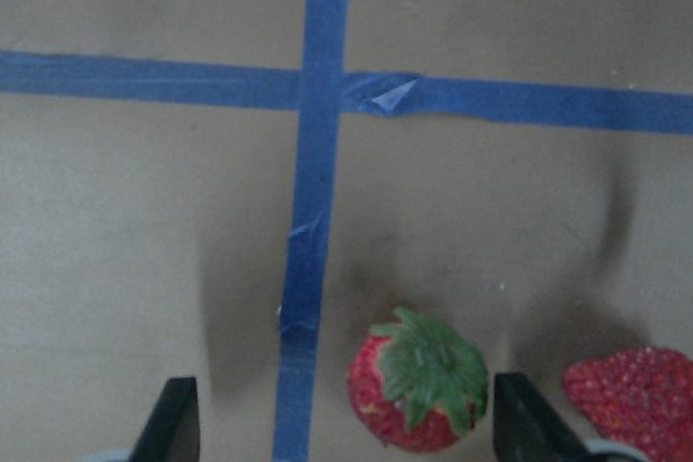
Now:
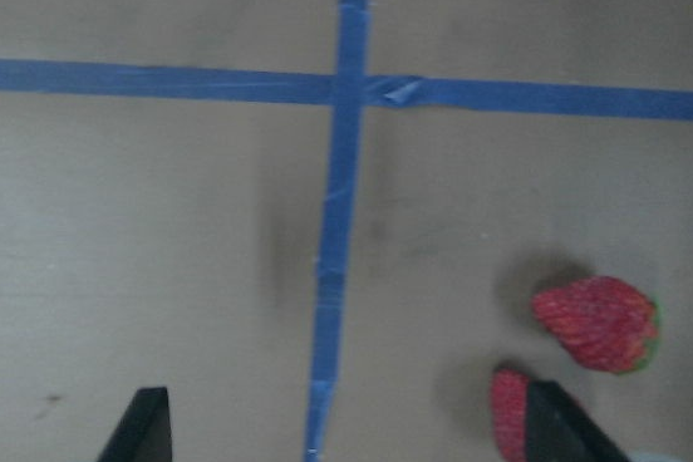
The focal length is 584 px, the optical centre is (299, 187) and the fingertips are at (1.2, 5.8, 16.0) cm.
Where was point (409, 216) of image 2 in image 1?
[402, 259]
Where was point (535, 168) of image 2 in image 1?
[572, 201]
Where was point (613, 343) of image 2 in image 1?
[674, 450]
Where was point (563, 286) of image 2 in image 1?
[605, 359]
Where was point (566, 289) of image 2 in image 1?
[611, 364]
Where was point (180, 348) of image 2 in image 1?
[106, 413]
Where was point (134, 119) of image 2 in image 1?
[37, 125]
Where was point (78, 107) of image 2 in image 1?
out of view
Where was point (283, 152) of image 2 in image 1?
[233, 171]
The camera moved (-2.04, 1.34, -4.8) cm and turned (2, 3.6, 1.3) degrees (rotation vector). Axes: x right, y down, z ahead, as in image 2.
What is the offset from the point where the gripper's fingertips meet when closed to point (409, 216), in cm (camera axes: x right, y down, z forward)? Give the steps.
Match in image 1: (402, 259)
Lens distortion: small
Without the rotation = (402, 259) rotated by (-2, -3.6, -1.3) degrees = (367, 277)
Disparity in y = 277 - 216 = 61 px
Pixels from centre = 277 - 187 = 90 px
Depth = (focal length × move down - pixels from centre × move ahead) / disparity = (584 × 1.34 - 90 × (-4.8)) / 61 = (782.56 - (-432)) / 61 = 1214.56 / 61 = 19.9 cm
Right of the camera = (x - centre x) × depth / focal length = (409 - 299) × 19.9 / 584 = 3.7 cm
Down from the camera = (y - centre y) × depth / focal length = (216 - 187) × 19.9 / 584 = 1.0 cm
Offset = (right, down, depth) - fingertips = (3.7, 1.0, 19.9) - (1.2, 5.8, 16.0) = (2.5, -4.8, 3.9) cm
Between the fingers? no
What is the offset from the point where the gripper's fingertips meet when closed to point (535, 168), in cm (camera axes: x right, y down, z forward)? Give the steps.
Match in image 1: (572, 201)
Lens distortion: small
Without the rotation = (572, 201) rotated by (-2, -3.6, -1.3) degrees = (529, 215)
Disparity in y = 215 - 168 = 47 px
Pixels from centre = 215 - 187 = 28 px
Depth = (focal length × move down - pixels from centre × move ahead) / disparity = (584 × 1.34 - 28 × (-4.8)) / 47 = (782.56 - (-134.4)) / 47 = 916.96 / 47 = 19.5 cm
Right of the camera = (x - centre x) × depth / focal length = (535 - 299) × 19.5 / 584 = 7.9 cm
Down from the camera = (y - centre y) × depth / focal length = (168 - 187) × 19.5 / 584 = -0.6 cm
Offset = (right, down, depth) - fingertips = (7.9, -0.6, 19.5) - (1.2, 5.8, 16.0) = (6.7, -6.4, 3.5) cm
Between the fingers? no
